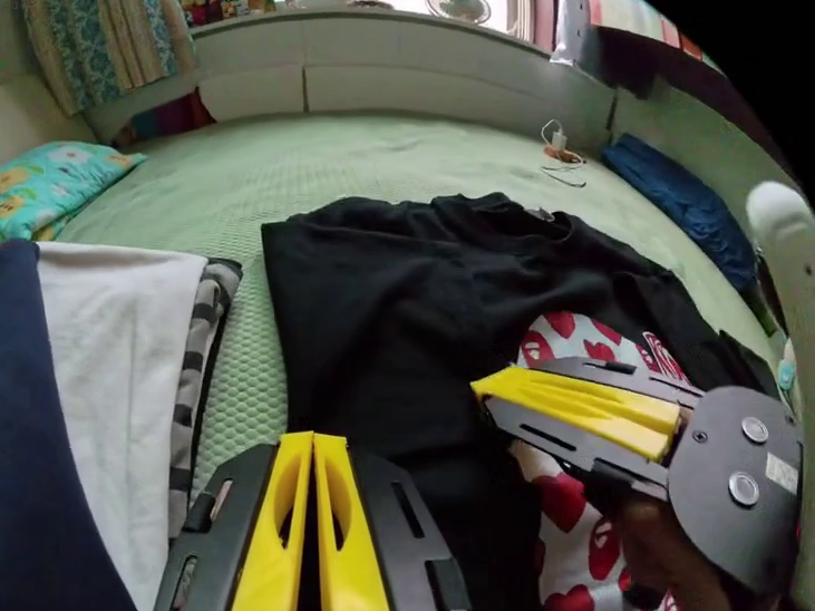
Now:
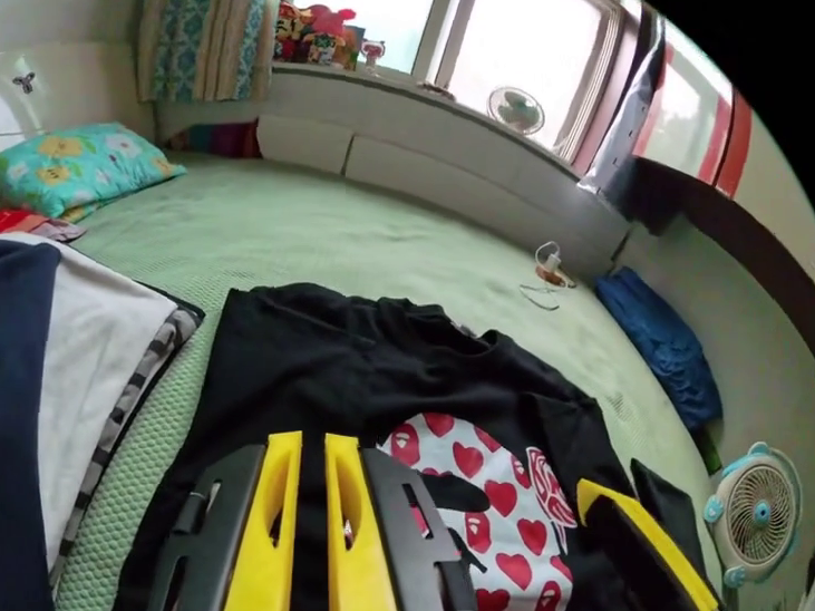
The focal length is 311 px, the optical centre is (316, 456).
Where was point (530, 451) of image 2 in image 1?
[646, 336]
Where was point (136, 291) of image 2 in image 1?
[149, 258]
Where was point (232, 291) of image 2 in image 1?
[266, 227]
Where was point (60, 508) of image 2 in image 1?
[149, 573]
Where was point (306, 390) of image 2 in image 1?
[413, 316]
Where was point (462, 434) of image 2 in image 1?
[585, 330]
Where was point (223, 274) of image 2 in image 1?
[240, 221]
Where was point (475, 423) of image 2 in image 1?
[590, 315]
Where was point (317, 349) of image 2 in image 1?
[399, 265]
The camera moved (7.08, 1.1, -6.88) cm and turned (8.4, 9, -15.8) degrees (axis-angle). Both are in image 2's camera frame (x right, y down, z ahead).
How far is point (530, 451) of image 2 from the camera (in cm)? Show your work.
In image 1: (646, 336)
Lens distortion: too large to triangulate
Estimated depth ≈ 34.2 cm
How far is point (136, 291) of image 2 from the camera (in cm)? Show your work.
In image 1: (149, 258)
Lens distortion: too large to triangulate
Estimated depth ≈ 27.1 cm
